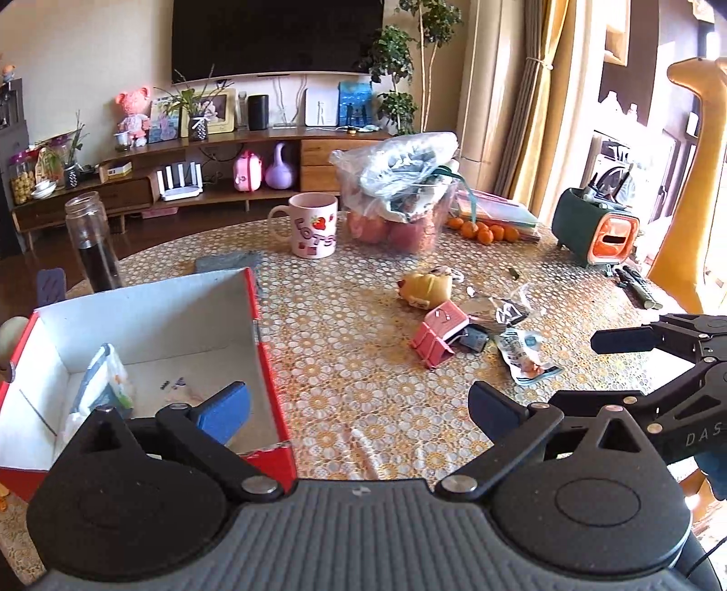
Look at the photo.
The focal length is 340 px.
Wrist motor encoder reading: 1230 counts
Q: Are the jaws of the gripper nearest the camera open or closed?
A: The gripper's jaws are open.
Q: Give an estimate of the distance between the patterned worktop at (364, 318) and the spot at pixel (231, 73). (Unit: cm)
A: Around 176.7 centimetres
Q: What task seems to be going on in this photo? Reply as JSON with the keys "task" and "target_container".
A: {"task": "clearing small items and wrappers off the table", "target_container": "white box with red edges"}
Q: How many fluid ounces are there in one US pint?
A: 16 fluid ounces
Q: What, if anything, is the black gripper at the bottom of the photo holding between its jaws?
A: The gripper isn't holding anything.
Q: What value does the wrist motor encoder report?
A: 1230 counts
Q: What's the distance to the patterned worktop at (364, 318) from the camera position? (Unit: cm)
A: Around 44.8 centimetres
